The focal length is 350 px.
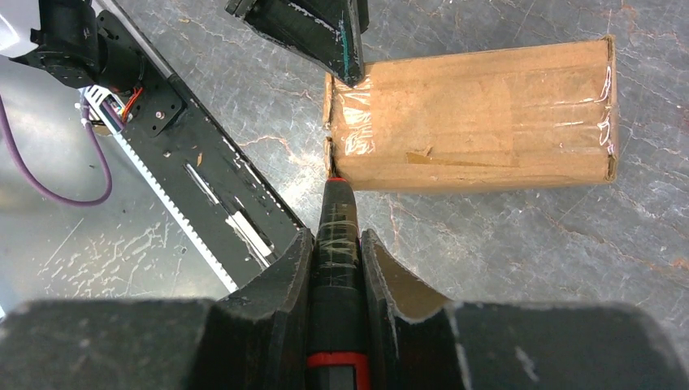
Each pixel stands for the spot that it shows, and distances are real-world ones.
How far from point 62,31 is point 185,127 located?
157 millimetres

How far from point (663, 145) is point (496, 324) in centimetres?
43.6

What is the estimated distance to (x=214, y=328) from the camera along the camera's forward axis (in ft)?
0.134

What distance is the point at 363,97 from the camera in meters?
0.224

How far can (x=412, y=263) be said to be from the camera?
401mm

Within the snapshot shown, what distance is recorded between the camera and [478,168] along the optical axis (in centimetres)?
20.9

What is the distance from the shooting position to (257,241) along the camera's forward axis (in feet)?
1.472

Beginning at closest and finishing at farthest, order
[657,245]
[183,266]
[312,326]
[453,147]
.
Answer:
[312,326] → [453,147] → [657,245] → [183,266]

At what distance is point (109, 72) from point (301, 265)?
46.4 centimetres

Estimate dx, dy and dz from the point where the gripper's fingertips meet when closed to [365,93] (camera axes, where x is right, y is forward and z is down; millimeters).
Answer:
(16, 74, -82)

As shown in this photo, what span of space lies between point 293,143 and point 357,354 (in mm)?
363

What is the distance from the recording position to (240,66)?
45.5 cm

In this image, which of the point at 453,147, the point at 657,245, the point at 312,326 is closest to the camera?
the point at 312,326

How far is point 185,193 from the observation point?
470mm

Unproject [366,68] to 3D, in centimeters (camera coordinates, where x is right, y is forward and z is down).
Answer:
(1.5, 22.2, -8.1)

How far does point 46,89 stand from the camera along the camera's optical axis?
534mm

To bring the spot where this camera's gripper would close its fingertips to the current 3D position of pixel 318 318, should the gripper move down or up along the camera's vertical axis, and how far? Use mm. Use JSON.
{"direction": "down", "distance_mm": 20}

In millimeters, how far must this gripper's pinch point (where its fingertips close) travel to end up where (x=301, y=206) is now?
289

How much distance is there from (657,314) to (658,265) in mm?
48

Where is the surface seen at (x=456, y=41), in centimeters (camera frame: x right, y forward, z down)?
(12.7, 39.0, -17.3)

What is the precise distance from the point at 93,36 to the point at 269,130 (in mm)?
215

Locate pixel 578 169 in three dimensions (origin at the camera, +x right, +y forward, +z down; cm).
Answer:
(13.2, 19.5, -1.5)

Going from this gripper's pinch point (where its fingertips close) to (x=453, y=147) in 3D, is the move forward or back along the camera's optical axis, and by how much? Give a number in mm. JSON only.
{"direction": "forward", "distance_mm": 62}

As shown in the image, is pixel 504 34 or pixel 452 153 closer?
pixel 452 153

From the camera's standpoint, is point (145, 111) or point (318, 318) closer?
point (318, 318)

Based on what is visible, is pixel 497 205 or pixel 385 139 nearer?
pixel 385 139

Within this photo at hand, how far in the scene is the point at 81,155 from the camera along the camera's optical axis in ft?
1.690
